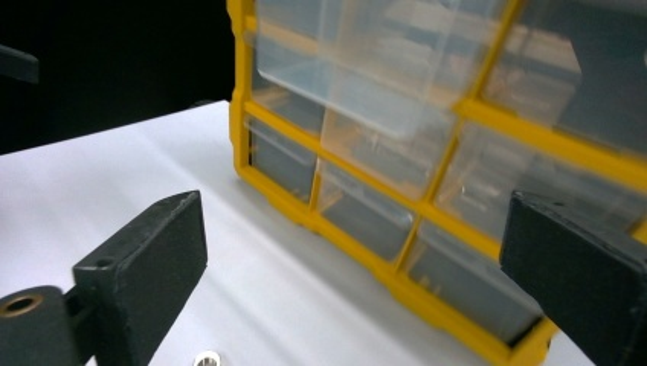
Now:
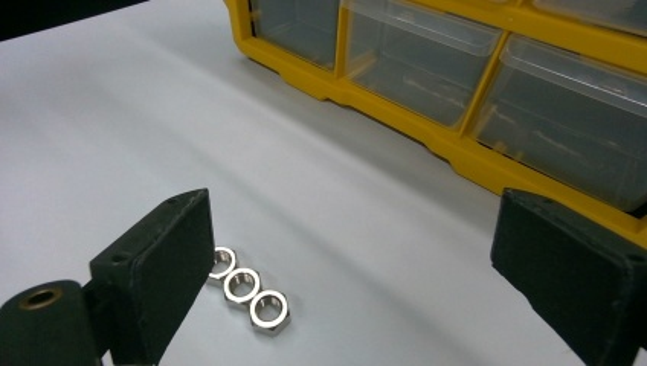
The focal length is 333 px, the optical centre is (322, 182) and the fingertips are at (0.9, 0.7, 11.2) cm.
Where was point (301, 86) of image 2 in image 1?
[283, 210]
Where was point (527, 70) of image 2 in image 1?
[432, 246]
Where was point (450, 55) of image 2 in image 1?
[387, 219]
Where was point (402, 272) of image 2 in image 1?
out of view
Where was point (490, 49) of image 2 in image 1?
[410, 226]
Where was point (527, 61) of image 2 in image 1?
[432, 241]
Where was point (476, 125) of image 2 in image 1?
[407, 265]
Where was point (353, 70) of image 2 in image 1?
[322, 207]
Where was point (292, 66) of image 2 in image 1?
[277, 195]
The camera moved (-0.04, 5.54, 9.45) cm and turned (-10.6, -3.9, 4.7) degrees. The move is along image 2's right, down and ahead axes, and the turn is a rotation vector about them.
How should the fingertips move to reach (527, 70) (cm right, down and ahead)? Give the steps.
Same point in image 1: (432, 246)
Lens distortion: small
Without the rotation = (432, 246) rotated by (10.6, 3.9, -4.7) degrees = (458, 174)
Parallax in y = 174 - 70 = 104 px
Pixels from centre = 174 - 182 = -8 px
Depth = (focal length * move down - pixels from centre * move ahead) / parallax = (333 * 5.54 - (-8) * 9.45) / 104 = (1844.82 - (-75.6)) / 104 = 1920.42 / 104 = 18.5 cm
Right of the camera = (x - centre x) * depth / focal length = (527 - 322) * 18.5 / 333 = 11.4 cm
Down from the camera = (y - centre y) * depth / focal length = (70 - 182) * 18.5 / 333 = -6.2 cm
Offset = (right, down, depth) - fingertips = (11.4, -6.2, 18.5) - (0.9, 0.7, 11.2) = (10.5, -6.9, 7.3) cm
Between the fingers? no
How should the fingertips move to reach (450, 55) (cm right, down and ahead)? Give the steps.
Same point in image 1: (387, 219)
Lens distortion: small
Without the rotation = (387, 219) rotated by (10.6, 3.9, -4.7) degrees = (411, 151)
Parallax in y = 151 - 55 = 96 px
Pixels from centre = 151 - 182 = -31 px
Depth = (focal length * move down - pixels from centre * move ahead) / parallax = (333 * 5.54 - (-31) * 9.45) / 96 = (1844.82 - (-292.95)) / 96 = 2137.77 / 96 = 22.3 cm
Right of the camera = (x - centre x) * depth / focal length = (450 - 322) * 22.3 / 333 = 8.6 cm
Down from the camera = (y - centre y) * depth / focal length = (55 - 182) * 22.3 / 333 = -8.5 cm
Offset = (right, down, depth) - fingertips = (8.6, -8.5, 22.3) - (0.9, 0.7, 11.2) = (7.7, -9.2, 11.1) cm
Between the fingers? no
